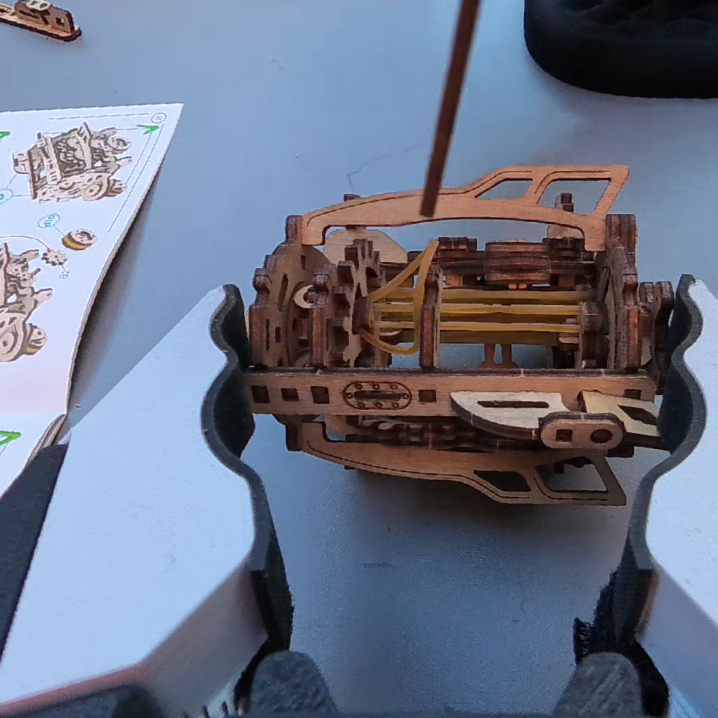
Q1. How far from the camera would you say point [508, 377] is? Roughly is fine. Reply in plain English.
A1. Point [508, 377] sits about 11 centimetres away.

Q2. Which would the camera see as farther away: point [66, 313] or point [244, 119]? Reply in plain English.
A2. Point [244, 119] is the more distant one.

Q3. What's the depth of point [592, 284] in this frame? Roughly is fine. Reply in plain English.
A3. Close to 14 centimetres.

